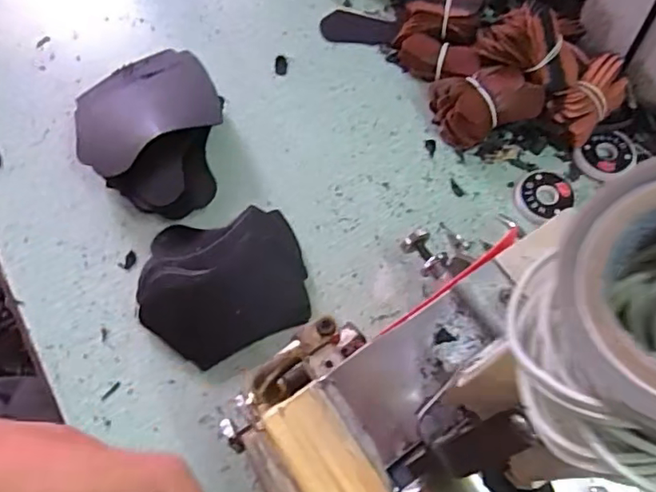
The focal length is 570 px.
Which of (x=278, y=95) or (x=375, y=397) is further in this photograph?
(x=278, y=95)

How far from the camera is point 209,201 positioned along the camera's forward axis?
47.3cm

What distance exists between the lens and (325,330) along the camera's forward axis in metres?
0.313

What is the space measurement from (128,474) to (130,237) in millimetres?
297

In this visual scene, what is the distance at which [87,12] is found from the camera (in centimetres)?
56.6

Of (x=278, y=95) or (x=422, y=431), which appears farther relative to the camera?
(x=278, y=95)

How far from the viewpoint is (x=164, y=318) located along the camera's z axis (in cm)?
44.0

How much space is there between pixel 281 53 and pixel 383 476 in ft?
1.344

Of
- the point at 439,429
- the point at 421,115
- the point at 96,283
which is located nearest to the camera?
the point at 439,429

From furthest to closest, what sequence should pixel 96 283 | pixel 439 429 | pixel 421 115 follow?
1. pixel 421 115
2. pixel 96 283
3. pixel 439 429

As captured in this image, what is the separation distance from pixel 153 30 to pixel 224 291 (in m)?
0.289

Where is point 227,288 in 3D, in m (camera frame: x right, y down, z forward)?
(-0.077, 0.033, 0.437)

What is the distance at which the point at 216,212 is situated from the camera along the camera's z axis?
0.477 m

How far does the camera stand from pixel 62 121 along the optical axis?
515 mm

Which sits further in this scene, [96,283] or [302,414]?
[96,283]

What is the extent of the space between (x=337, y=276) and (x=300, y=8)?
0.930ft

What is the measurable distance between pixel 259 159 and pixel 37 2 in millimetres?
283

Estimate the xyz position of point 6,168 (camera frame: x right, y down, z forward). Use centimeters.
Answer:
(-27.8, -6.7, 50.2)

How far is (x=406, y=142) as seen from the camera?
19.98 inches

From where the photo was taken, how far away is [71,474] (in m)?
0.199

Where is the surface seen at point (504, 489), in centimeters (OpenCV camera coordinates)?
(8.1, 11.2, 26.0)

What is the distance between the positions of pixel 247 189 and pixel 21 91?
23.5 cm

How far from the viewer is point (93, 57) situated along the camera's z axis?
548 mm
